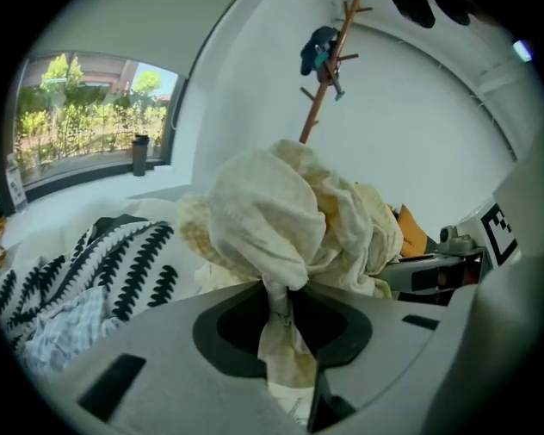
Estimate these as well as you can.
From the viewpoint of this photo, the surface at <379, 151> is 969 mm away.
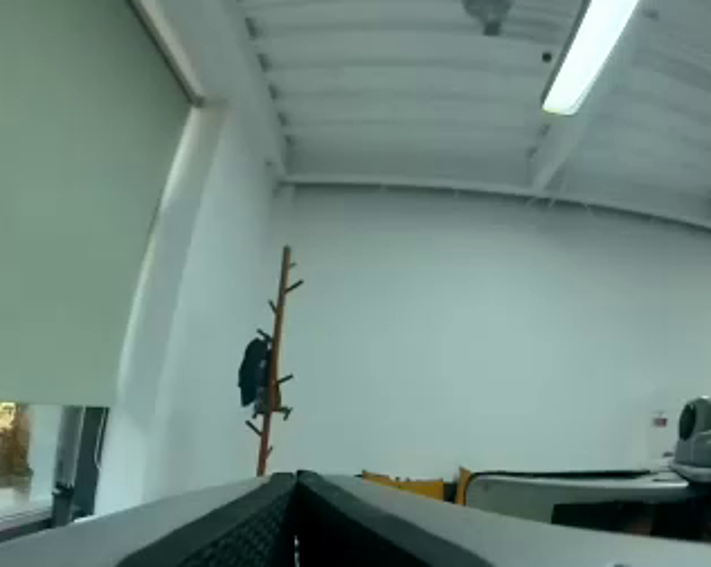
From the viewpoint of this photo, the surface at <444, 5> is 1460 mm away.
